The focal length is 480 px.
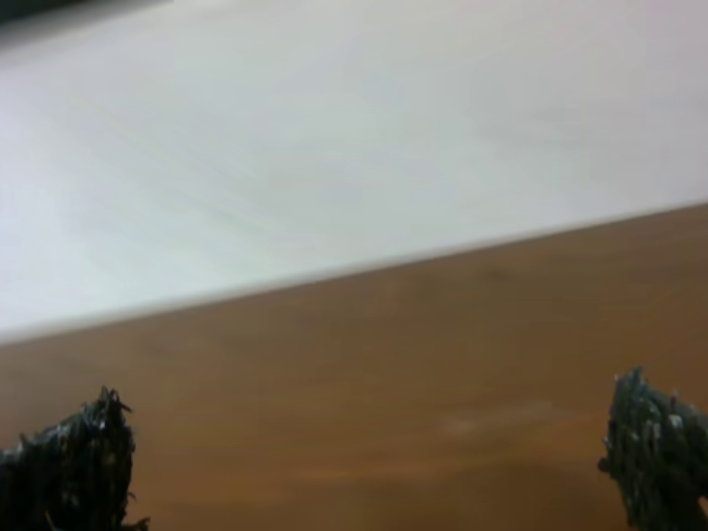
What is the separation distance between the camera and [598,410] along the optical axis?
344mm

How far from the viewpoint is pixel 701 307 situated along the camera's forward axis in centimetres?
41.7

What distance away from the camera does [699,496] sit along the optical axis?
2.84 inches

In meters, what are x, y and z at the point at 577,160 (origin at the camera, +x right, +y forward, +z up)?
(0.272, 0.576, 0.128)

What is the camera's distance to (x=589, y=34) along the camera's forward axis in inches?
20.48

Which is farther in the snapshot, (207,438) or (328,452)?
(207,438)

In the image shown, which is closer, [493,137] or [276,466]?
[276,466]

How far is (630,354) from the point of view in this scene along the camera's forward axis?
0.39 meters

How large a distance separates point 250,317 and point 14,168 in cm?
36.3

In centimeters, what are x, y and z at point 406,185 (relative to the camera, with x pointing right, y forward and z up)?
(6.6, 59.9, 10.1)

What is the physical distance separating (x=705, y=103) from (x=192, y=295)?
2.266 feet

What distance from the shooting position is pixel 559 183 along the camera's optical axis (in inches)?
23.17

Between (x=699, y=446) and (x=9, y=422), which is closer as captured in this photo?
(x=699, y=446)

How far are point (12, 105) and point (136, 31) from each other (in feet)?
0.62

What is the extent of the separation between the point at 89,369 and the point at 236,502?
34.4cm

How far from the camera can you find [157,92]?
0.57m

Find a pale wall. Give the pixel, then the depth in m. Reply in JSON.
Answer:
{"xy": [332, 133], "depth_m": 0.578}

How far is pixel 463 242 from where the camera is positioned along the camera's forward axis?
627 mm
